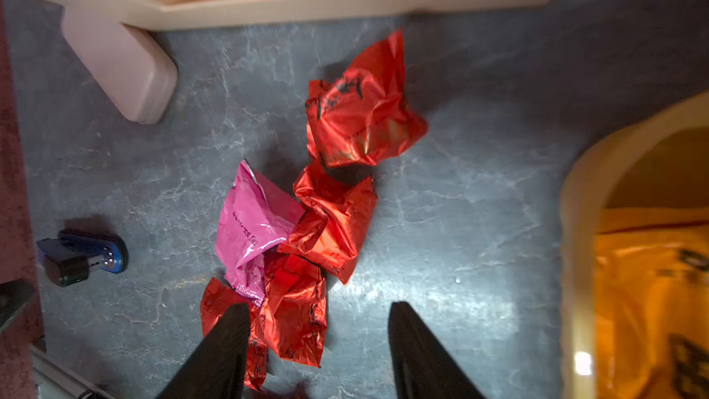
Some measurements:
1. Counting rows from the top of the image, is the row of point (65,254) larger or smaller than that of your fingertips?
Smaller.
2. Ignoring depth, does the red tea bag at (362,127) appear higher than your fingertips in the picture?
Yes.
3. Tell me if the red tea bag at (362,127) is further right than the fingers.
Yes.
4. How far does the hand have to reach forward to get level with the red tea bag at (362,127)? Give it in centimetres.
8.9 cm.
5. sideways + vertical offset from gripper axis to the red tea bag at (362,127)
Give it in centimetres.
2.6 cm to the right; 3.4 cm up.
